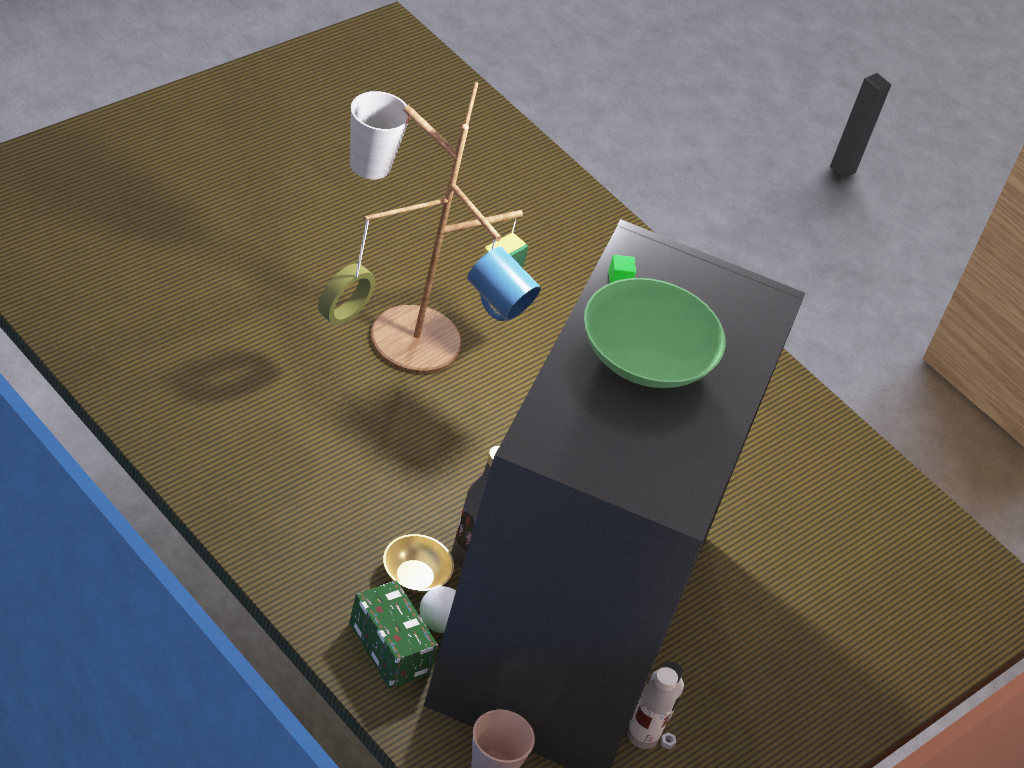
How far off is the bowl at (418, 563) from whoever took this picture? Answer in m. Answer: 3.22 m
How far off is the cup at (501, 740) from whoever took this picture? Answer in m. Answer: 3.00 m
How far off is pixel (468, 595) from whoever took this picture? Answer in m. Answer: 2.86 m
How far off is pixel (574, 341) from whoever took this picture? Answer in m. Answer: 2.83 m
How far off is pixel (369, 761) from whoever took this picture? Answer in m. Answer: 3.78 m
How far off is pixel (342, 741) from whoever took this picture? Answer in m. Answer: 3.80 m
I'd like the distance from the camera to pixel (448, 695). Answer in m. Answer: 3.01 m
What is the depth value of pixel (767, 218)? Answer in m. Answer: 5.00 m
